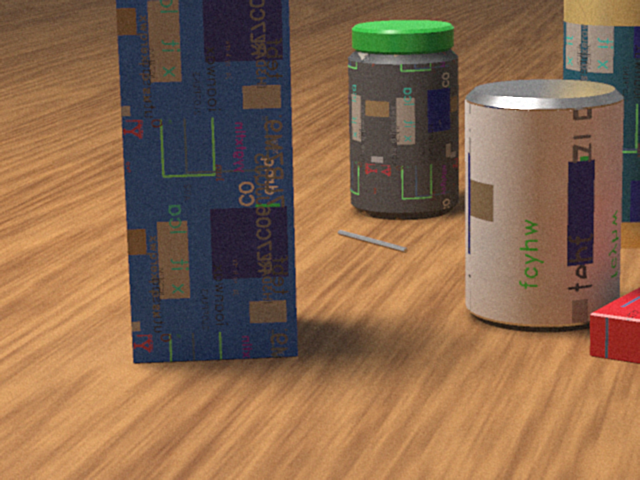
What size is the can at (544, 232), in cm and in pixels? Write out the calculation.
Physical size ≈ 12.2 cm
Edges: (544, 80), (544, 332)
Size in the image = 332 - 80 = 252 px
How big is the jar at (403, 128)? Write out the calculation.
Physical size ≈ 12.3 cm
Edges: (403, 20), (403, 219)
Size in the image = 219 - 20 = 199 px
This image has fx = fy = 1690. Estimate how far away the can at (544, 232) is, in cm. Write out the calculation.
Distance from the camera = focal length * physical size / size in the image = 1690 * 12.2 / 252 = 81.8 cm
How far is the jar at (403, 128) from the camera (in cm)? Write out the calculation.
Distance from the camera = focal length * physical size / size in the image = 1690 * 12.3 / 199 = 104.5 cm
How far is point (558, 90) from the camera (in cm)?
78.8
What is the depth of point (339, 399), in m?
0.697
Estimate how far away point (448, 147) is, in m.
1.031
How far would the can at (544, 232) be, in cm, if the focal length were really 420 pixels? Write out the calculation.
Distance from the camera = focal length * physical size / size in the image = 420 * 12.2 / 252 = 20.3 cm
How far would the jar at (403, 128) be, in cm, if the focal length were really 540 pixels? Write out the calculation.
Distance from the camera = focal length * physical size / size in the image = 540 * 12.3 / 199 = 33.4 cm
